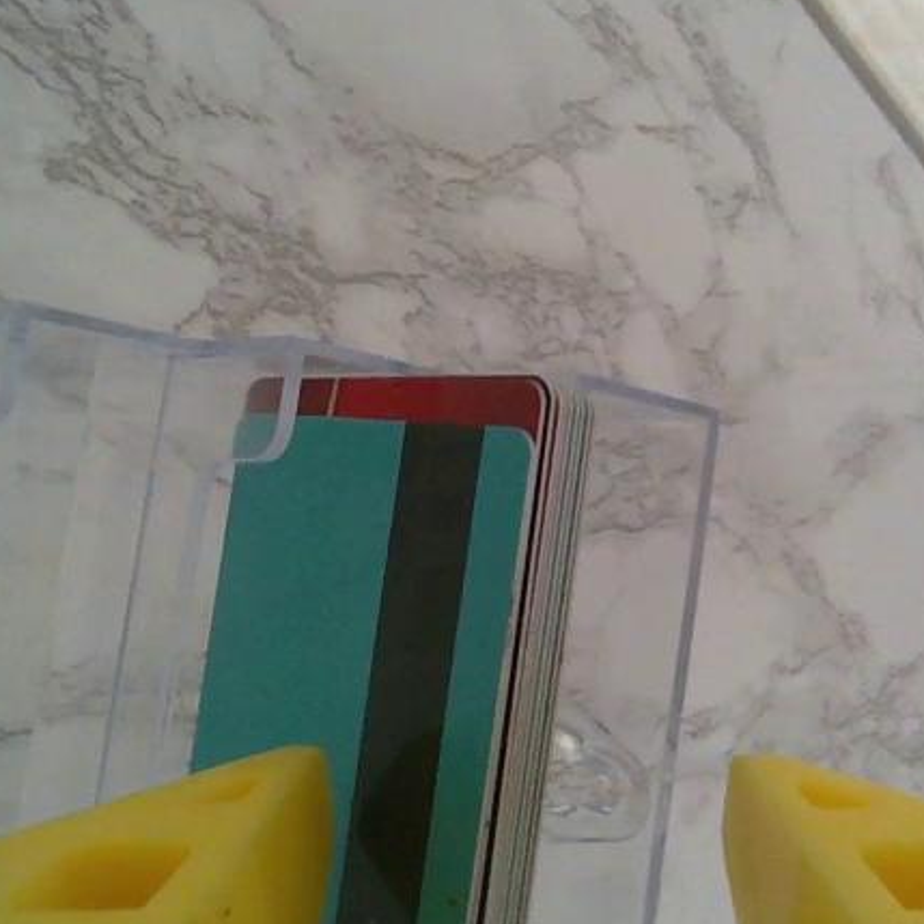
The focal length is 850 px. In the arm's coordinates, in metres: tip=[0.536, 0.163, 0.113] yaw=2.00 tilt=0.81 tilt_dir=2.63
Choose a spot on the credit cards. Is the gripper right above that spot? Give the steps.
Credit cards: pixel (386, 653)
Spot straight below the gripper: (530, 793)
Error right in the picture ≈ -0.012 m
Error up in the picture ≈ 0.015 m
Picture right, in the arm's axes = (cos(yaw), sin(yaw)) = (cos(2.00), sin(2.00)) = (-0.416, 0.909)
Picture up, in the arm's axes = (-sin(yaw), cos(yaw)) = (-0.909, -0.416)
Move = error right · picture right + error up · picture up = -0.012 · (-0.416, 0.909) + 0.015 · (-0.909, -0.416) = (-0.009, -0.017) m
Goal = tip + move = (0.536, 0.163) + (-0.009, -0.017) = (0.527, 0.146) m
Length of the move = √((-0.009)² + (-0.017)²) = 0.019 m
Lined up (within 0.02 m)? 0.019 < 0.02, so yes
